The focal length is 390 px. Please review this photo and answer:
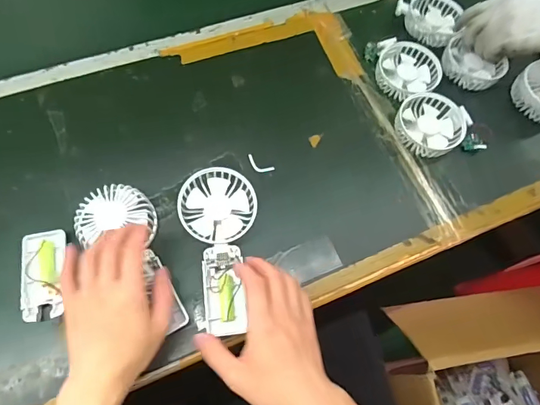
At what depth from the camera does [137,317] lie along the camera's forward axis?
14.04 inches

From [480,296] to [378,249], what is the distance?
0.594 m

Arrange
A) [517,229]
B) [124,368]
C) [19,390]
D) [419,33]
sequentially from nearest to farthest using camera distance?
[124,368] < [19,390] < [419,33] < [517,229]

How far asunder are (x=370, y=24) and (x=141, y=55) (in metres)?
0.356

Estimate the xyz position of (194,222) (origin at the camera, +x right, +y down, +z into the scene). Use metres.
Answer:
(-0.090, 0.023, 0.453)

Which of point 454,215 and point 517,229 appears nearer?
point 454,215

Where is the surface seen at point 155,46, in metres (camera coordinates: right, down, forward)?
(-0.169, -0.232, 0.566)

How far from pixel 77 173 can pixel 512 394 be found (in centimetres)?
104.1

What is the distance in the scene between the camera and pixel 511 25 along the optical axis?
1.697 ft

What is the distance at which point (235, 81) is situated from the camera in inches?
21.55

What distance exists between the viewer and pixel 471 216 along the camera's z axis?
0.501 m

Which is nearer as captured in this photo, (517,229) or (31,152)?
(31,152)

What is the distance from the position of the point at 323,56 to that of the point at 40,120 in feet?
1.326

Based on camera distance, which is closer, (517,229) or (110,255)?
(110,255)

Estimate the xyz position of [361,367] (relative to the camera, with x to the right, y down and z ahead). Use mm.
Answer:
(134, 241, 570)

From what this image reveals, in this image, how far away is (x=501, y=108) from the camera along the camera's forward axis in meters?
0.577

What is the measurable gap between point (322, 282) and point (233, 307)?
4.24 inches

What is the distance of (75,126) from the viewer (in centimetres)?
50.0

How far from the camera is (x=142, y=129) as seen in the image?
1.670 feet

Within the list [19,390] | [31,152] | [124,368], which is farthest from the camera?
[31,152]

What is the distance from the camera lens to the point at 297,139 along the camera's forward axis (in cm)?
52.9

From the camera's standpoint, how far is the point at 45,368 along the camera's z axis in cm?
39.8

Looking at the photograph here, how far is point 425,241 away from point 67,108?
19.41 inches
